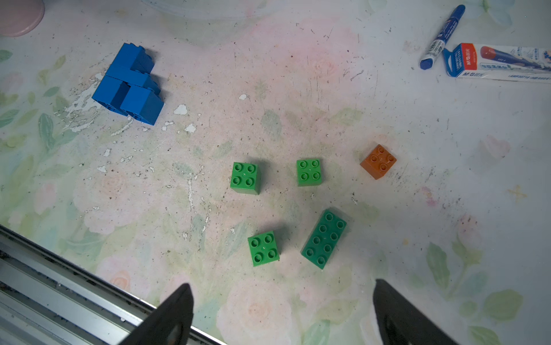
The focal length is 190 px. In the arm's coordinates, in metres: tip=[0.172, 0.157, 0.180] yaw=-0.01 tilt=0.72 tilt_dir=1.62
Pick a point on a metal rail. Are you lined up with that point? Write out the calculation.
Metal rail: pixel (59, 283)
Going straight down, the gripper lands at: (285, 252)
Error right in the picture: about -0.307 m
Error up in the picture: about -0.041 m
Picture right, in the arm's axes = (cos(yaw), sin(yaw)) = (cos(-0.01), sin(-0.01)) = (1.000, -0.010)
Picture up, in the arm's axes = (-sin(yaw), cos(yaw)) = (0.010, 1.000)
Move = error right * picture right + error up * picture up = -0.307 * (1.000, -0.010) + (-0.041) * (0.010, 1.000) = (-0.307, -0.038) m
New position = tip + move = (0.172, 0.157) + (-0.307, -0.038) = (-0.135, 0.119) m
Distance to move = sqrt((-0.307)^2 + (-0.038)^2) = 0.309 m
Lined up (within 0.02 m)? 0.309 >= 0.02, so no
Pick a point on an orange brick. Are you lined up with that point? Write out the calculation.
Orange brick: pixel (378, 161)
Going straight down, the gripper lands at: (285, 252)
Error right in the picture: about 0.126 m
Error up in the picture: about 0.112 m
Picture right, in the arm's axes = (cos(yaw), sin(yaw)) = (cos(-0.01), sin(-0.01)) = (1.000, -0.010)
Picture up, in the arm's axes = (-sin(yaw), cos(yaw)) = (0.010, 1.000)
Move = error right * picture right + error up * picture up = 0.126 * (1.000, -0.010) + 0.112 * (0.010, 1.000) = (0.127, 0.111) m
New position = tip + move = (0.172, 0.157) + (0.127, 0.111) = (0.299, 0.268) m
Distance to move = sqrt(0.127^2 + 0.111^2) = 0.169 m
Lined up (within 0.02 m)? 0.169 >= 0.02, so no
